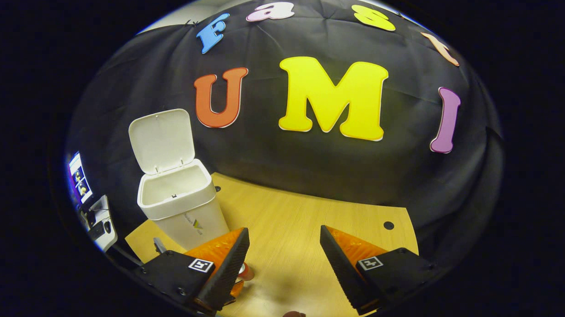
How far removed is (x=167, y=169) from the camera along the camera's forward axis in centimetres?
34.6

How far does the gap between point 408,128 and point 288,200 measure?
0.57 meters

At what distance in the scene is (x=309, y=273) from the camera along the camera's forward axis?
0.945 feet

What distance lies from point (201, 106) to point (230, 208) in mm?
559

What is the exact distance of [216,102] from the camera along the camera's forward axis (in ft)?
1.86

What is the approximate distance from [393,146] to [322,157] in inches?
10.09

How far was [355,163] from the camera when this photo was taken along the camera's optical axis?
0.46 meters

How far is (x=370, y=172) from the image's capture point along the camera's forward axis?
0.46m

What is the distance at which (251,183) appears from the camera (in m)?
0.72

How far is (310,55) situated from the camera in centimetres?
36.8

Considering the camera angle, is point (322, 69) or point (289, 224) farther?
point (289, 224)

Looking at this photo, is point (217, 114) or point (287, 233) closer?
point (287, 233)

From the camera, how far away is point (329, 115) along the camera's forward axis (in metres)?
0.42

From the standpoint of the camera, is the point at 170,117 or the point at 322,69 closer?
the point at 170,117

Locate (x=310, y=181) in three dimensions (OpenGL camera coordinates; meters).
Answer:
(0.112, -0.106, -0.575)

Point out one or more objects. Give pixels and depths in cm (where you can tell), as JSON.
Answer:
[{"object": "bin", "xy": [183, 210], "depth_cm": 23.5}, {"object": "can", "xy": [245, 272]}, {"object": "table", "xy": [302, 224], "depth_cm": 48.2}]

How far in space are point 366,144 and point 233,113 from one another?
0.51 meters

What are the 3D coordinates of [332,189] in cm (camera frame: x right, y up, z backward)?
(20.4, -13.9, -55.8)
